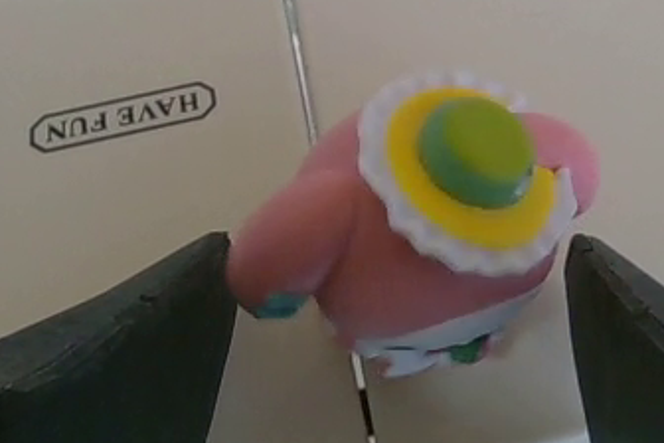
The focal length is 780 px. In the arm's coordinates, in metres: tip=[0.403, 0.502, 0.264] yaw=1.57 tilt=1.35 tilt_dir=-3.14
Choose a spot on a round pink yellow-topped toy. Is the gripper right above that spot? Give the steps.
Round pink yellow-topped toy: pixel (425, 214)
Going straight down, the gripper lands at: (398, 252)
Gap right in the image ≈ 0.005 m
Gap up in the image ≈ -0.012 m (as if seen from straight overhead; perspective puts the point's pixel above the landing spot)
Image right, in the arm's axes = (cos(yaw), sin(yaw)) = (cos(1.57), sin(1.57)) = (0.001, 1.000)
Image up, in the arm's axes = (-sin(yaw), cos(yaw)) = (-1.000, 0.001)
Move = gap right · image right + gap up · image up = 0.005 · (0.001, 1.000) + (-0.012) · (-1.000, 0.001) = (0.012, 0.005) m
New position = tip + move = (0.403, 0.502) + (0.012, 0.005) = (0.415, 0.507) m
Length of the move = √(0.012² + 0.005²) = 0.013 m
Lined up (within 0.02 m)? 0.013 < 0.02, so yes
